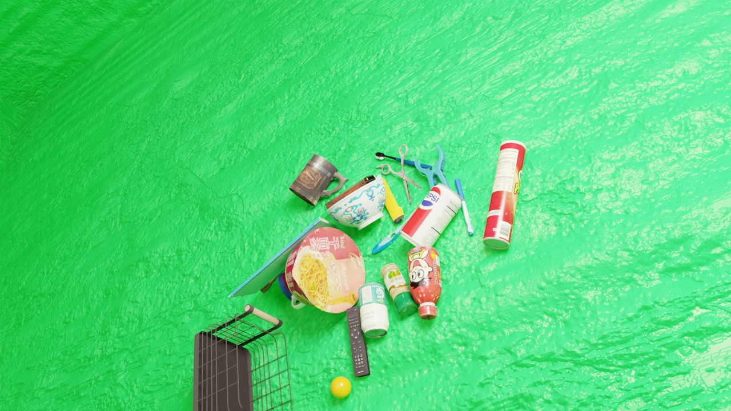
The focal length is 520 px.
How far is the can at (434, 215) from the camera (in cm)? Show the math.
Edges: (451, 190), (412, 244)
Actual size across the view ≈ 13.6 cm
Apparent size = √((451 - 412)² + (244 - 190)²) = 67 px
Distance from the camera = focal length · actual size / apparent size = 520 · 13.6 / 67 = 105.6 cm
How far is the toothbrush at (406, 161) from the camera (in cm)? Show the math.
Edges: (375, 154), (432, 168)
Actual size across the view ≈ 13.8 cm
Apparent size = √((432 - 375)² + (168 - 154)²) = 59 px
Distance from the camera = focal length · actual size / apparent size = 520 · 13.8 / 59 = 121.6 cm
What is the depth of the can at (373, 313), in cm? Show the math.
Edges: (370, 282), (377, 338)
Actual size across the view ≈ 11.1 cm
Apparent size = √((377 - 370)² + (338 - 282)²) = 56 px
Distance from the camera = focal length · actual size / apparent size = 520 · 11.1 / 56 = 103.1 cm
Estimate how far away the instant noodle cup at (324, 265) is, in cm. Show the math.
Edges: (324, 227), (324, 311)
Actual size across the view ≈ 17.8 cm
Apparent size = 311 - 227 = 84 px
Distance from the camera = focal length · actual size / apparent size = 520 · 17.8 / 84 = 110.2 cm
